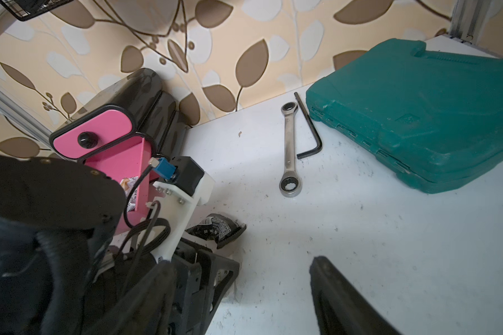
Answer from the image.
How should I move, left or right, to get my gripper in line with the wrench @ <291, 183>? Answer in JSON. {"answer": "right"}
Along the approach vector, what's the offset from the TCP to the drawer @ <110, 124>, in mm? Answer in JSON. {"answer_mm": 313}
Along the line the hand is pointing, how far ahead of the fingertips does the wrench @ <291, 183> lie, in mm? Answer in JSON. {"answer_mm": 193}
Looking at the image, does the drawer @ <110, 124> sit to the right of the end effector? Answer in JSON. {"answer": false}
